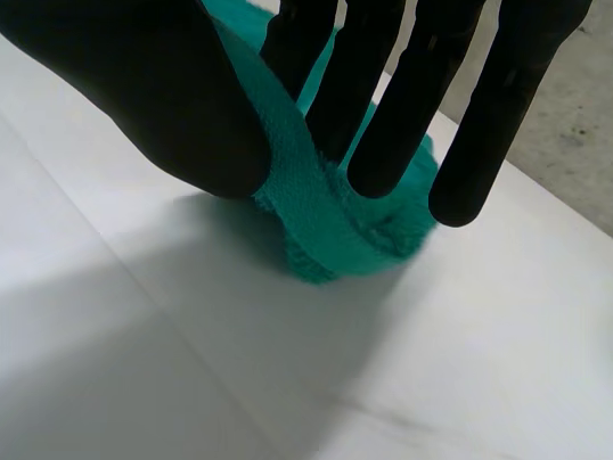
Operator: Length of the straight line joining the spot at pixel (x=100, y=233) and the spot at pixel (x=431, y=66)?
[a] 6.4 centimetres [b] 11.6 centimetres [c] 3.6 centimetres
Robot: b
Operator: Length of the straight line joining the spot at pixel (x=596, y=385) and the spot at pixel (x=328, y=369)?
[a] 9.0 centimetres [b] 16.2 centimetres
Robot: b
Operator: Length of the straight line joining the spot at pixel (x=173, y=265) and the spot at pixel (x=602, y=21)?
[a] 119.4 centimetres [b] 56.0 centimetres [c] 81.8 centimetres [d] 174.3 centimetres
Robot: b
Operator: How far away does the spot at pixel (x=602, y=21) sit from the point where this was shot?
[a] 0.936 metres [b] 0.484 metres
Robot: b
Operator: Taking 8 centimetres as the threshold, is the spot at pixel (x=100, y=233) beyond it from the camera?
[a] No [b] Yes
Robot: b
